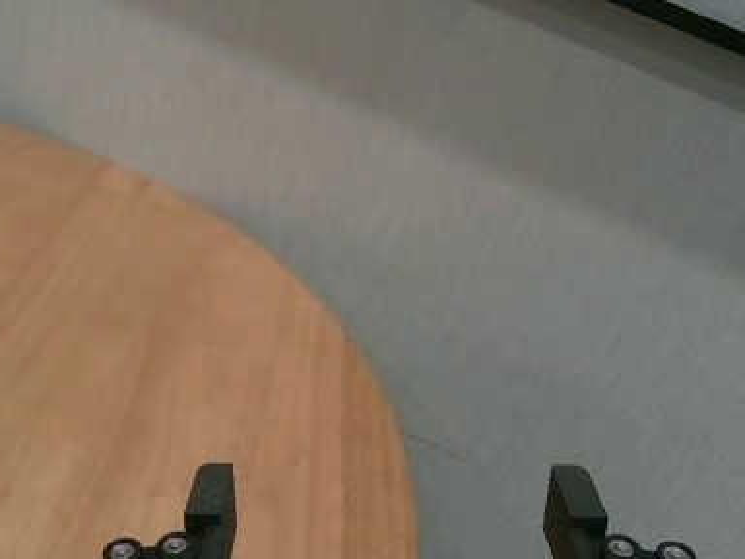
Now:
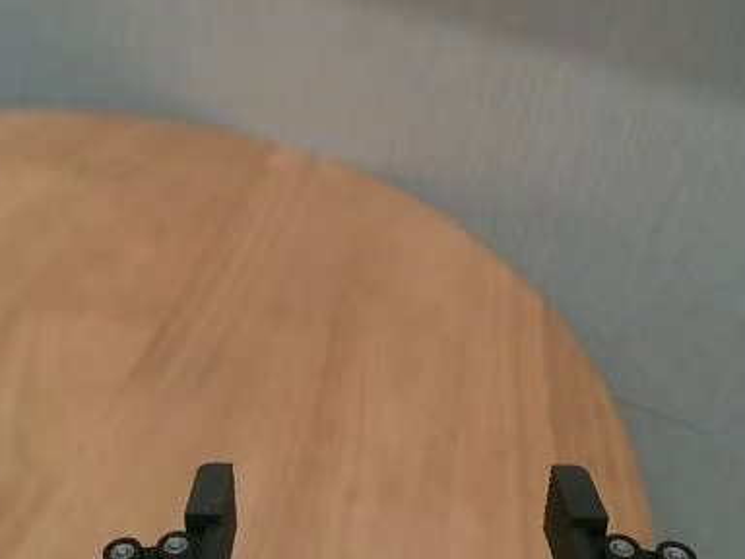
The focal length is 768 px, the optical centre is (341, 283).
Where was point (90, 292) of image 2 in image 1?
out of view
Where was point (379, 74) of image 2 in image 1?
[218, 110]
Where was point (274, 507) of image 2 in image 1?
[80, 495]
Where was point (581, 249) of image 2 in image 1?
[383, 292]
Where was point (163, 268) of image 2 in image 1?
out of view
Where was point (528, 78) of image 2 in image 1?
[352, 134]
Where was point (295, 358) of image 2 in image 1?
[112, 362]
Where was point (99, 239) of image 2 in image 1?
out of view
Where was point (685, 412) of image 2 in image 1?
[460, 445]
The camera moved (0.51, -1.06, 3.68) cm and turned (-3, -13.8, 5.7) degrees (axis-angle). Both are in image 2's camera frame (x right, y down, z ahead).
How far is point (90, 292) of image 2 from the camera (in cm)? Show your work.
Same point in image 1: out of view, so can't triangulate
Depth ≈ 40.0 cm
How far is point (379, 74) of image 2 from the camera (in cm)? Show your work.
Same point in image 1: (218, 110)
Lens distortion: small
Corrected for the turn = (218, 110) rotated by (3, 13.8, -5.7) degrees = (385, 73)
Parallax in x = 385 − 379 = 6 px, too small to triangulate
Depth ≈ 52.2 cm
